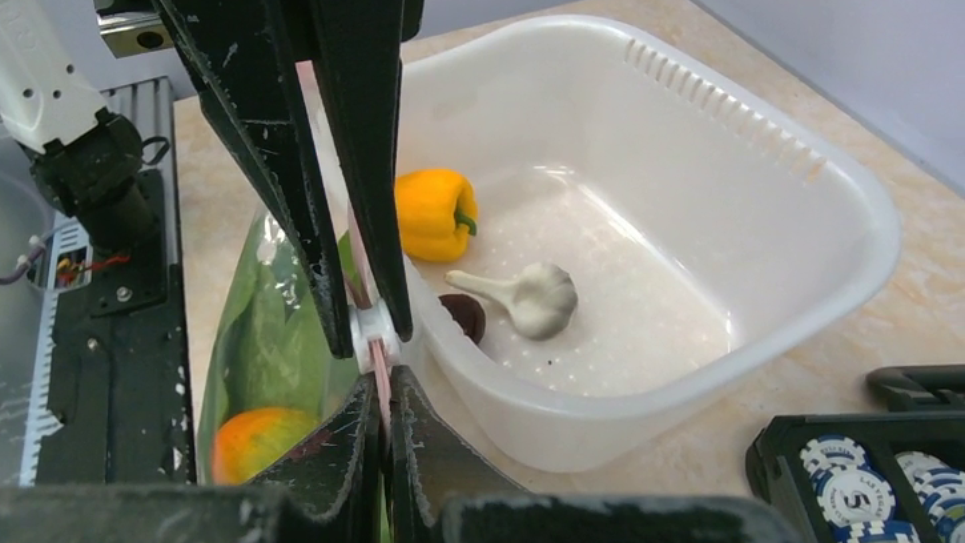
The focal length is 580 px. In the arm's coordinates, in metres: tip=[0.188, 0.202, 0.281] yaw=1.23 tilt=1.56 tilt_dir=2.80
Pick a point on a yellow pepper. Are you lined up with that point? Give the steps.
Yellow pepper: at (437, 206)
Where the gripper would land, going straight down: (388, 377)
Error right in the image ≈ 0.021 m
Error up in the image ≈ 0.282 m
Image right, in the arm's axes = (cos(yaw), sin(yaw)) = (cos(1.23), sin(1.23)) = (0.334, 0.942)
Image up, in the arm's axes = (-sin(yaw), cos(yaw)) = (-0.942, 0.334)
Move = error right × image right + error up × image up = 0.021 × (0.334, 0.942) + 0.282 × (-0.942, 0.334) = (-0.259, 0.114) m
Goal = tip + move = (0.188, 0.202) + (-0.259, 0.114) = (-0.071, 0.316) m
Length of the move = √((-0.259)² + 0.114²) = 0.283 m
Lined up (within 0.02 m)? 0.283 ≥ 0.02, so no
